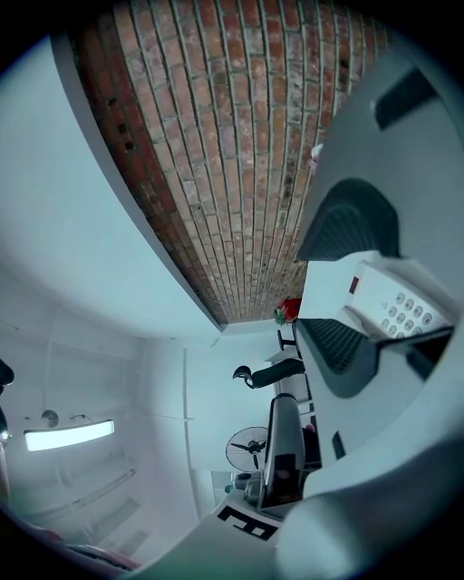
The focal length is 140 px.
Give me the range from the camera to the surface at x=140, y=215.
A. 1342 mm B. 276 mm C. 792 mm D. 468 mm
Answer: D
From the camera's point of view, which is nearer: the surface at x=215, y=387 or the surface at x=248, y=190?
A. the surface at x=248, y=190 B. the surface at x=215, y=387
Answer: A
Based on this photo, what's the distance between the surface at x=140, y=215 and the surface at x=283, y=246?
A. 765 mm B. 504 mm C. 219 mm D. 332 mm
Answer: A
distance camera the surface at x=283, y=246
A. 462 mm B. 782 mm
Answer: B
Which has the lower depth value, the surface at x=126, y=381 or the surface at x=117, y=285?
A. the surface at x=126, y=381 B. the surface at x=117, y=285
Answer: B
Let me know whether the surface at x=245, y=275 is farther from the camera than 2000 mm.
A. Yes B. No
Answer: B
